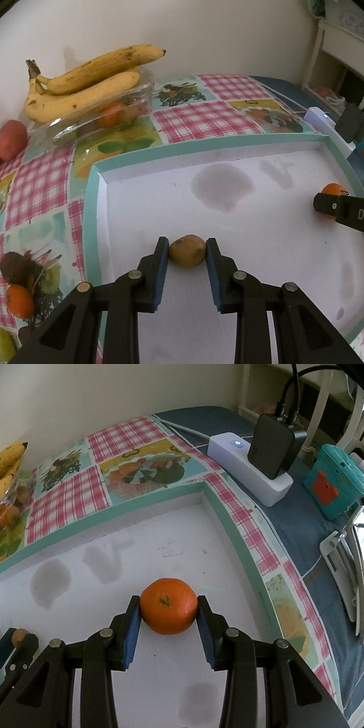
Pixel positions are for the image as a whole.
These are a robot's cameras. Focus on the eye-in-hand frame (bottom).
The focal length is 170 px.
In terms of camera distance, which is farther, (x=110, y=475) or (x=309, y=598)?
(x=110, y=475)

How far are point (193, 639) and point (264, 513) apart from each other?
0.139m

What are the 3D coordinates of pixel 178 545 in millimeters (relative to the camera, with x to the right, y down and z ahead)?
(-3, -1, 150)

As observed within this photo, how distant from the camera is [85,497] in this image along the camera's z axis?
0.176m

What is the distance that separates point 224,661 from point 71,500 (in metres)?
0.224

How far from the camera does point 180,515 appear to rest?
0.532 ft

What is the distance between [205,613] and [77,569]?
12.4 centimetres

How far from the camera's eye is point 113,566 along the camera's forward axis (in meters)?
0.142

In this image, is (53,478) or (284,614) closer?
(284,614)

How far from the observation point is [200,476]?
18.1 cm

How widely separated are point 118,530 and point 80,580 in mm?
61

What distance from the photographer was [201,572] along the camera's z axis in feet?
0.461

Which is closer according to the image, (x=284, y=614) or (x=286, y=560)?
(x=284, y=614)

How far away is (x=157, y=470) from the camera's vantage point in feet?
0.623

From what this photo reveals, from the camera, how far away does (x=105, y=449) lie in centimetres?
23.0

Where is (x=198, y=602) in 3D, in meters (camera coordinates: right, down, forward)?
(0.011, 0.037, 0.110)

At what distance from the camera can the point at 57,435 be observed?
22.2cm
